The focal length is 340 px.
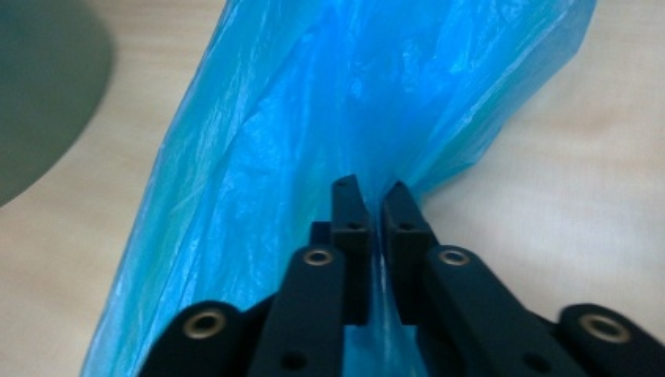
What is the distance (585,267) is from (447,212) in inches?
1.80

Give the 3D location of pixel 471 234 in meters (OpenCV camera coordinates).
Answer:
(0.051, 0.017, 0.124)

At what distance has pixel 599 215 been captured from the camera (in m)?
0.12

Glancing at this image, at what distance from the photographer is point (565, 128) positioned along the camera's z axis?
0.13 meters

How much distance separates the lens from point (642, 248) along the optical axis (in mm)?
107

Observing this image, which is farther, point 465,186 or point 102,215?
point 102,215

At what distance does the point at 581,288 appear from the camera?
0.11 meters

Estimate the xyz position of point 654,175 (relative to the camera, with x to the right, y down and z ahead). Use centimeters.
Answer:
(11.0, -0.4, 11.6)

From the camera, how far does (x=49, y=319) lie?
140 millimetres

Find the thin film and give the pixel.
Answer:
(375,206)

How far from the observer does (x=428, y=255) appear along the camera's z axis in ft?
0.24

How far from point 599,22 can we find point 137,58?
240mm

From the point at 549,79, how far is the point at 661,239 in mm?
70

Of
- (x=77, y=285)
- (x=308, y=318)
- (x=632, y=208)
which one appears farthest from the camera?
(x=77, y=285)

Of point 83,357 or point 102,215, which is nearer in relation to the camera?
point 83,357

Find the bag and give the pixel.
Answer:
(314, 134)

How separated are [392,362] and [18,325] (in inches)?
6.27

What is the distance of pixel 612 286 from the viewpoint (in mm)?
104

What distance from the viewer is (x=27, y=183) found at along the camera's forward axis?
6.87 inches
